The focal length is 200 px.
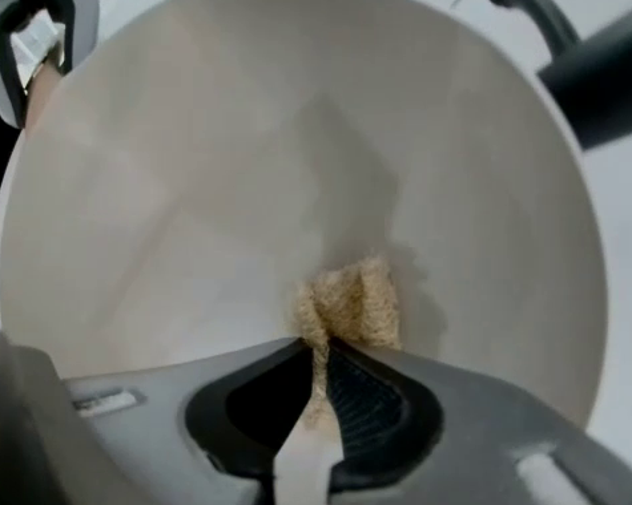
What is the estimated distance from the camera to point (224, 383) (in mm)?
58

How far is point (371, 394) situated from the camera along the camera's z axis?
0.070 meters

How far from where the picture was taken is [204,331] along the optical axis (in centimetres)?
12.7

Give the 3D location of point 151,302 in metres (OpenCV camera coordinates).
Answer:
(-0.128, 0.041, 0.131)

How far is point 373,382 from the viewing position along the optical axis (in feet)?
0.227

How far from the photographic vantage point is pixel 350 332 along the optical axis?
0.110 m

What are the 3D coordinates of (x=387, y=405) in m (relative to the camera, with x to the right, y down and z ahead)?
(0.024, 0.054, 0.060)

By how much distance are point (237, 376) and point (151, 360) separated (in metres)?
0.132

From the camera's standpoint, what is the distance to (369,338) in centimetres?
10.8

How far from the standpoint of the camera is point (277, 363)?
7.9cm

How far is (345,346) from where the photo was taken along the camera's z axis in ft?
0.329

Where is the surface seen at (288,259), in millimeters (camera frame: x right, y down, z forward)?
(-18, 5, 128)

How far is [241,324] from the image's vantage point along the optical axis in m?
0.125
